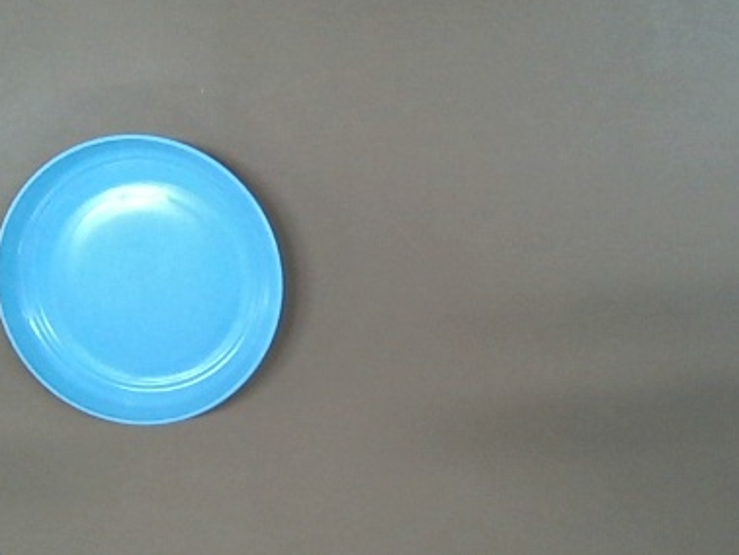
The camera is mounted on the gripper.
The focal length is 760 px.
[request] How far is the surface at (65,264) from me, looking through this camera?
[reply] 20.1 in
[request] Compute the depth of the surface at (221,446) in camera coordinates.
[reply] 21.2 in
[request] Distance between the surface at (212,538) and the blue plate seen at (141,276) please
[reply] 8.0 in
